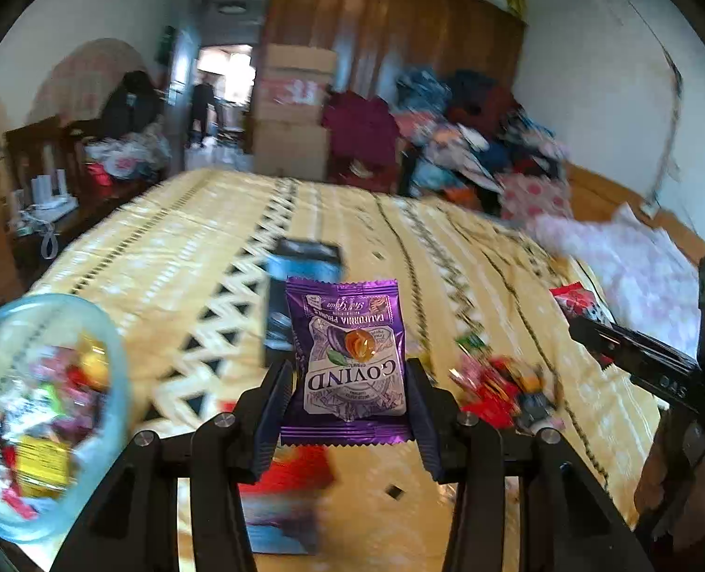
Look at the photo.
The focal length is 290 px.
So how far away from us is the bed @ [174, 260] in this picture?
I'd estimate 54.9 cm.
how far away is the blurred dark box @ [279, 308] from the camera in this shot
35.9 cm.
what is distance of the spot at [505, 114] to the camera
Looks like 134.3 cm.
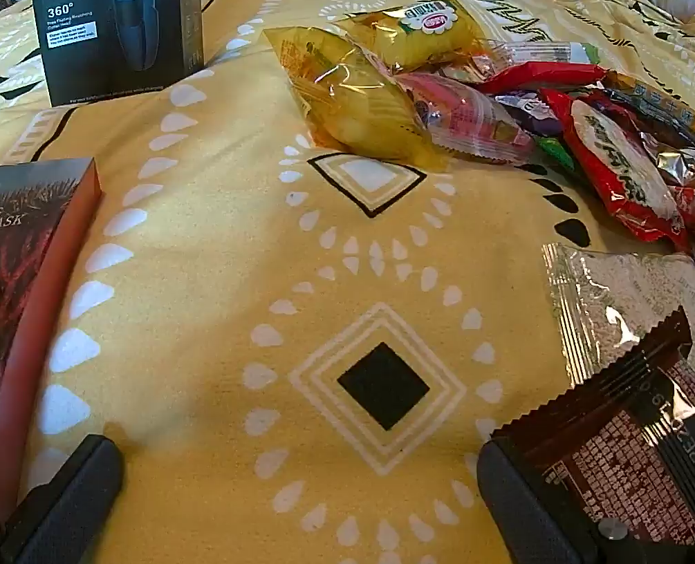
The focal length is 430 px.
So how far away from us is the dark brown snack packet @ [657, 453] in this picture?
I'd estimate 8.0 cm.
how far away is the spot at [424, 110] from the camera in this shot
18.5 cm.
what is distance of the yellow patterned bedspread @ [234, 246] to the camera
Looks like 13.5 cm.
